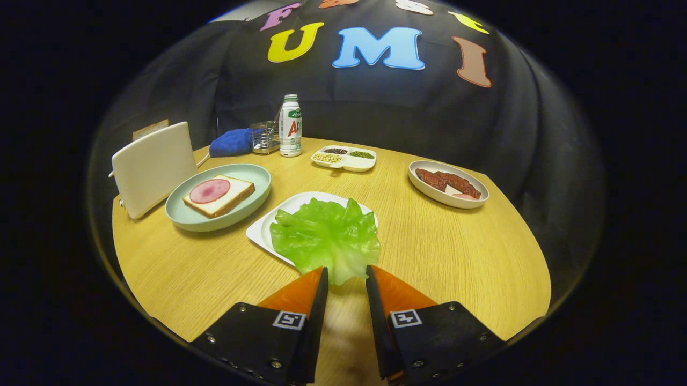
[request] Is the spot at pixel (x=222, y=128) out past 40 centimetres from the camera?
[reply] yes
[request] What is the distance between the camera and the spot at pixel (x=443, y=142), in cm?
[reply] about 53.9 centimetres
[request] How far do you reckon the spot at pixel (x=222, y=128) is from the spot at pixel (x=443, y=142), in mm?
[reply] about 1280 millimetres
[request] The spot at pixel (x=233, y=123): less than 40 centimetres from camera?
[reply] no
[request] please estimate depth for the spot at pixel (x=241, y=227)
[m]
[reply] about 0.240 metres
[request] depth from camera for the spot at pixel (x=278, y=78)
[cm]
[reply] about 64.3 centimetres
